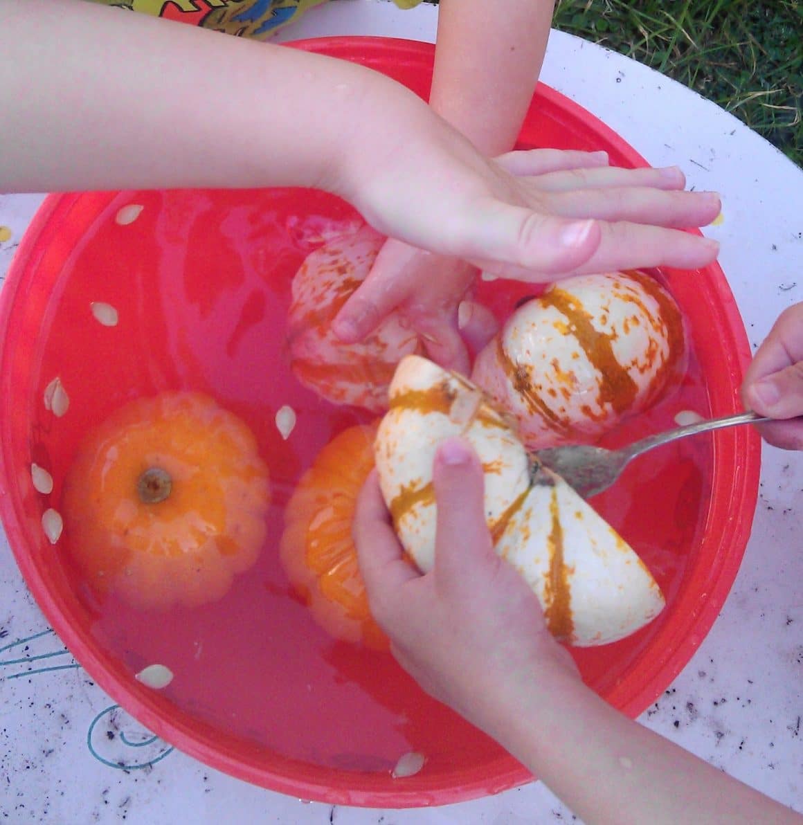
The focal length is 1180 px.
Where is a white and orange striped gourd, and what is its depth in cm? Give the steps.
Pixel: (513, 509)
Endpoints: (390, 390), (642, 626)
Size in pixels = √((642 − 390)² + (626 − 390)²) = 345 px
Real size ≈ 12.7 cm
Distance = focal length × real size / size in pixels = 1180 × 12.7 / 345 = 43.4 cm
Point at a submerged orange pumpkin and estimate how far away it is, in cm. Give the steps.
Pixel: (331, 538)
Endpoints: (330, 441), (337, 638)
Size in pixels = √((337 − 330)² + (638 − 441)²) = 197 px
Real size ≈ 8.7 cm
Distance = focal length × real size / size in pixels = 1180 × 8.7 / 197 = 52.1 cm
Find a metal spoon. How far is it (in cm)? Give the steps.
Pixel: (612, 462)
Endpoints: (549, 468), (771, 419)
Size in pixels = √((771 − 549)² + (468 − 419)²) = 227 px
Real size ≈ 8.9 cm
Distance = focal length × real size / size in pixels = 1180 × 8.9 / 227 = 46.3 cm
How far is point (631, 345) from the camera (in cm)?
48.7
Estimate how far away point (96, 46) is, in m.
0.388
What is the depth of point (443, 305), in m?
0.532
